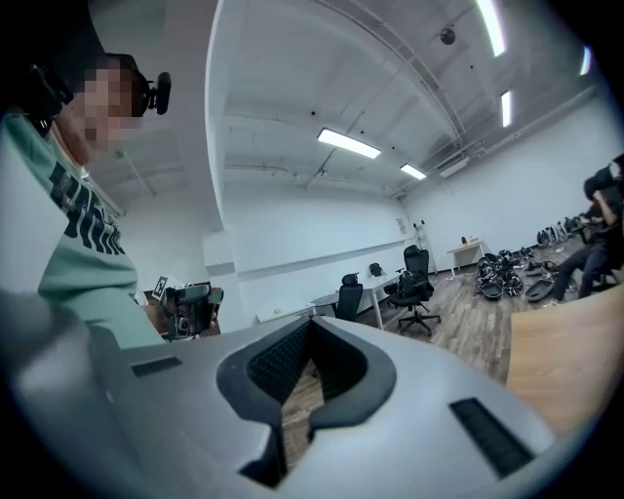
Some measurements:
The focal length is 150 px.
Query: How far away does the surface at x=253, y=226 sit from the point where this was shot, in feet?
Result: 8
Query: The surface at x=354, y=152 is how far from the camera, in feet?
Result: 9
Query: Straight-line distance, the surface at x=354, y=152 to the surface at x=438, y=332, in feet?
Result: 11
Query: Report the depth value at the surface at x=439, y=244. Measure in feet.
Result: 13
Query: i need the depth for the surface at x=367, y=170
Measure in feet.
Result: 11
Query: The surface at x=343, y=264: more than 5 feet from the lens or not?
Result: Yes.
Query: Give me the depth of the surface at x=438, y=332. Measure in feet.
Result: 4
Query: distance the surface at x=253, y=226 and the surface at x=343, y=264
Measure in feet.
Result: 6
